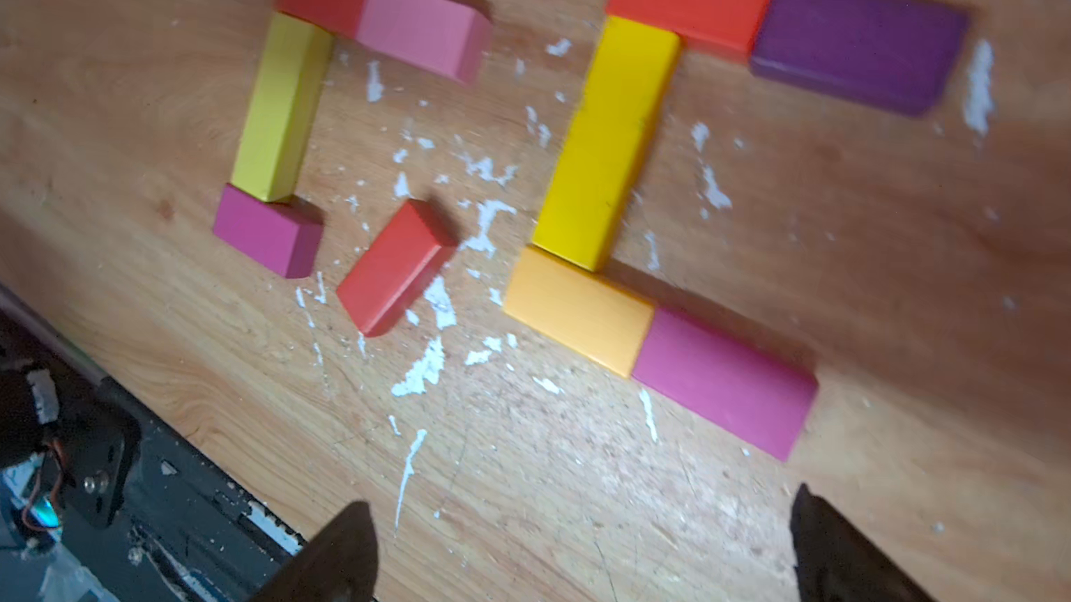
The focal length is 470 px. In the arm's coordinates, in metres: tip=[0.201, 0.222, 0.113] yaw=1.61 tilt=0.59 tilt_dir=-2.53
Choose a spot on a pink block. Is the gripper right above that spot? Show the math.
Pink block: at (740, 387)
Going straight down, the gripper lands at: (672, 398)
Gap right in the picture ≈ 0.026 m
Gap up in the picture ≈ 0.009 m
Picture right, in the arm's axes = (cos(yaw), sin(yaw)) = (cos(1.61), sin(1.61)) = (-0.039, 0.999)
Picture up, in the arm's axes = (-sin(yaw), cos(yaw)) = (-0.999, -0.039)
Move = gap right × picture right + gap up × picture up = 0.026 × (-0.039, 0.999) + 0.009 × (-0.999, -0.039) = (-0.010, 0.026) m
Goal = tip + move = (0.201, 0.222) + (-0.010, 0.026) = (0.191, 0.248) m
Length of the move = √((-0.010)² + 0.026²) = 0.028 m
Lined up (within 0.02 m)? 0.028 ≥ 0.02, so no
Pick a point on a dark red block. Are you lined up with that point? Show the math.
Dark red block: at (392, 274)
Going straight down, the gripper lands at: (672, 398)
Gap right in the picture ≈ -0.128 m
Gap up in the picture ≈ 0.045 m
Picture right, in the arm's axes = (cos(yaw), sin(yaw)) = (cos(1.61), sin(1.61)) = (-0.039, 0.999)
Picture up, in the arm's axes = (-sin(yaw), cos(yaw)) = (-0.999, -0.039)
Move = gap right × picture right + gap up × picture up = -0.128 × (-0.039, 0.999) + 0.045 × (-0.999, -0.039) = (-0.040, -0.130) m
Goal = tip + move = (0.201, 0.222) + (-0.040, -0.130) = (0.161, 0.092) m
Length of the move = √((-0.040)² + (-0.130)²) = 0.136 m
Lined up (within 0.02 m)? 0.136 ≥ 0.02, so no
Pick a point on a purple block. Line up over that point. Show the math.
Purple block: at (866, 45)
Going straight down, the gripper lands at: (672, 398)
Gap right in the picture ≈ 0.066 m
Gap up in the picture ≈ 0.118 m
Picture right, in the arm's axes = (cos(yaw), sin(yaw)) = (cos(1.61), sin(1.61)) = (-0.039, 0.999)
Picture up, in the arm's axes = (-sin(yaw), cos(yaw)) = (-0.999, -0.039)
Move = gap right × picture right + gap up × picture up = 0.066 × (-0.039, 0.999) + 0.118 × (-0.999, -0.039) = (-0.120, 0.061) m
Goal = tip + move = (0.201, 0.222) + (-0.120, 0.061) = (0.081, 0.283) m
Length of the move = √((-0.120)² + 0.061²) = 0.135 m
Lined up before the move (within 0.02 m)? 0.135 ≥ 0.02, so no
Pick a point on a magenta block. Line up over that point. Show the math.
Magenta block: at (420, 28)
Going straight down, the gripper lands at: (672, 398)
Gap right in the picture ≈ -0.111 m
Gap up in the picture ≈ 0.149 m
Picture right, in the arm's axes = (cos(yaw), sin(yaw)) = (cos(1.61), sin(1.61)) = (-0.039, 0.999)
Picture up, in the arm's axes = (-sin(yaw), cos(yaw)) = (-0.999, -0.039)
Move = gap right × picture right + gap up × picture up = -0.111 × (-0.039, 0.999) + 0.149 × (-0.999, -0.039) = (-0.145, -0.117) m
Goal = tip + move = (0.201, 0.222) + (-0.145, -0.117) = (0.056, 0.105) m
Length of the move = √((-0.145)² + (-0.117)²) = 0.186 m
Lined up before the move (within 0.02 m)? 0.186 ≥ 0.02, so no
